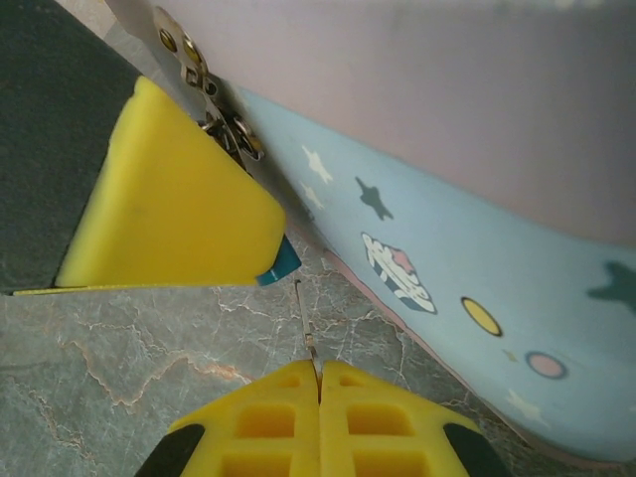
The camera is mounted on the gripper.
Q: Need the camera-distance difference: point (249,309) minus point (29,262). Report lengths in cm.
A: 12.8 cm
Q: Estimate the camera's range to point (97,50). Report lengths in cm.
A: 6.2 cm
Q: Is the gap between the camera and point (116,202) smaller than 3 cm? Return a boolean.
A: false
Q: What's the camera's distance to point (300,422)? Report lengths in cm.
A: 6.6 cm
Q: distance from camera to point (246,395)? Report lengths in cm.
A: 7.4 cm
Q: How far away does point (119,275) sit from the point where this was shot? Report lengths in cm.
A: 6.2 cm
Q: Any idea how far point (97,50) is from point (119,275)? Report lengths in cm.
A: 3.6 cm
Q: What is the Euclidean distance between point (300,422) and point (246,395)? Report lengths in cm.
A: 1.4 cm
